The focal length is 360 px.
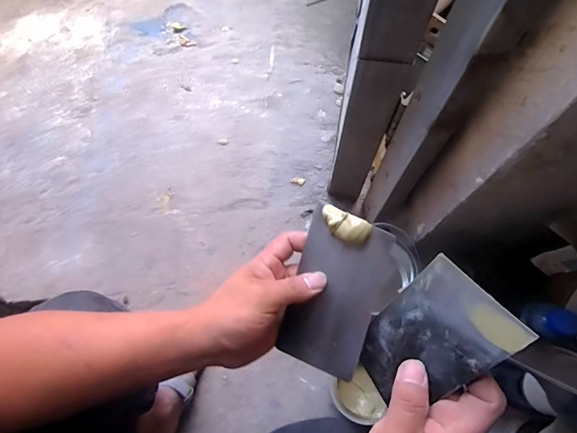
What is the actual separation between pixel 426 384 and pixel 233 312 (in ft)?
0.499

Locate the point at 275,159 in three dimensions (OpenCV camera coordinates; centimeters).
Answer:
(-3.5, -15.6, 99.9)

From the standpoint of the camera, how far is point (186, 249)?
89.1cm

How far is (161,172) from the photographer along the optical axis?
3.234ft

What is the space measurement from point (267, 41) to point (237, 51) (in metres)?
0.124

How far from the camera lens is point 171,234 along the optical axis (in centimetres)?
89.6

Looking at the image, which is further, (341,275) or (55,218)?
(55,218)

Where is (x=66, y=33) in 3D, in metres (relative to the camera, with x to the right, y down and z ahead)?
(-0.856, -0.704, 1.397)

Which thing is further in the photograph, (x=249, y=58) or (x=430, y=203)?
(x=249, y=58)

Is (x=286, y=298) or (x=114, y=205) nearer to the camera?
(x=286, y=298)

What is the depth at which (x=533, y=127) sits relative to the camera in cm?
36.3

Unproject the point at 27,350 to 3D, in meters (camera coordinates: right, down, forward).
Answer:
(-0.208, 0.107, 0.289)

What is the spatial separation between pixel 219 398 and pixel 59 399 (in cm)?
52.9

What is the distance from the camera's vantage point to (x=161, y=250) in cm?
88.6

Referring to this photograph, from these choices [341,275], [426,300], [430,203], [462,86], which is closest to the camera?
[426,300]

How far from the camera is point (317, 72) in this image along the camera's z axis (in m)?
1.216

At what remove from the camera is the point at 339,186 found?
0.855 metres

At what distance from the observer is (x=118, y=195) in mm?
950

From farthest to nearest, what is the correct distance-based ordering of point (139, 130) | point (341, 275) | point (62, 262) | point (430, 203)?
point (139, 130)
point (62, 262)
point (430, 203)
point (341, 275)

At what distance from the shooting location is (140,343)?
29.4cm

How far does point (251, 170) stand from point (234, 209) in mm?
127

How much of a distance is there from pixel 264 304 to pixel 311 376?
55.5 centimetres

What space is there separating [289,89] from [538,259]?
2.751 feet
